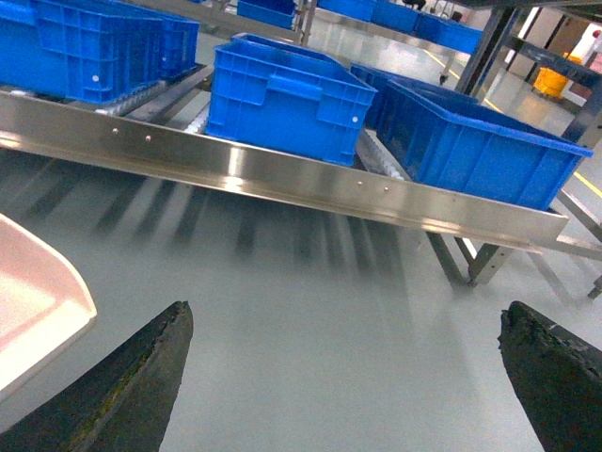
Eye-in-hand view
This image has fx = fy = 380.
Quick one: depth of the point at (x=277, y=122)?
[A] 228 millimeters
[B] 127 millimeters
[C] 730 millimeters
[D] 408 millimeters
Answer:
C
I want to know how far the point at (x=462, y=158) is from the camera.
[A] 273 millimeters
[B] 559 millimeters
[C] 799 millimeters
[D] 391 millimeters
Answer:
C
Which one is deeper in the image, the point at (x=413, y=224) or the crates at (x=293, y=99)?
[A] the point at (x=413, y=224)
[B] the crates at (x=293, y=99)
Answer:
A
I want to know how far the point at (x=79, y=88) is from the camera.
[A] 1452 millimeters
[B] 702 millimeters
Answer:
B
Which is closest to the camera between the point at (x=435, y=122) and the point at (x=5, y=266)?
[A] the point at (x=5, y=266)
[B] the point at (x=435, y=122)
Answer:
A
Give me the direct distance from the point at (x=5, y=266) to the crates at (x=293, y=99).
[A] 2058 millimeters
[B] 1088 millimeters
[C] 575 millimeters
Answer:
C
How far is it from the point at (x=487, y=219) over to the point at (x=413, y=224)?
[A] 337 millimeters
[B] 93 millimeters
[C] 49 millimeters
[D] 177 millimeters
Answer:
D
